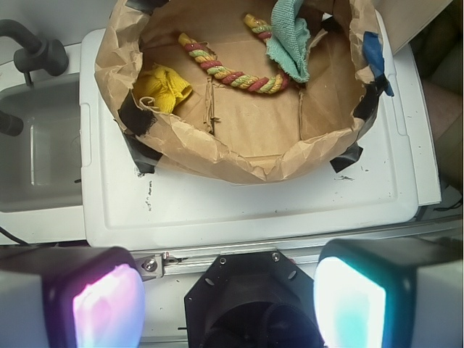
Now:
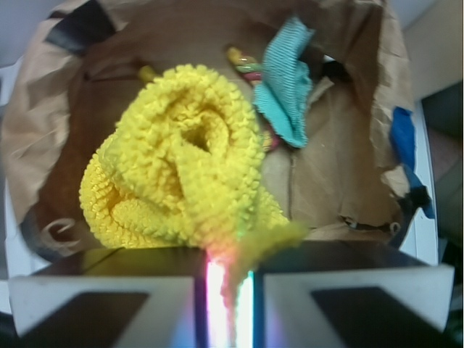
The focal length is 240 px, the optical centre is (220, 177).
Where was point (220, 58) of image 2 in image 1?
[239, 24]
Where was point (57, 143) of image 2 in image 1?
[136, 68]
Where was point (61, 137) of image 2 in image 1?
[138, 66]
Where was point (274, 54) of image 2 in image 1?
[278, 11]
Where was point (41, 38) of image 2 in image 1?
[123, 3]
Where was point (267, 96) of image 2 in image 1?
[276, 47]
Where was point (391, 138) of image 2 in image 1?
[363, 53]
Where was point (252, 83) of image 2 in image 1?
[265, 40]
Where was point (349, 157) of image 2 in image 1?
[348, 93]
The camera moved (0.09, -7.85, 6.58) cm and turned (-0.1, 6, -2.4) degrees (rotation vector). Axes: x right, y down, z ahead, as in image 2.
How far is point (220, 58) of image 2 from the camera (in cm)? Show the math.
Match in image 1: (239, 24)
Lens distortion: too large to triangulate
Depth by eye ≈ 23.5 cm
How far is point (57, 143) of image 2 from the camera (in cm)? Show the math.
Match in image 1: (136, 68)
Lens distortion: too large to triangulate
Depth by eye ≈ 12.8 cm
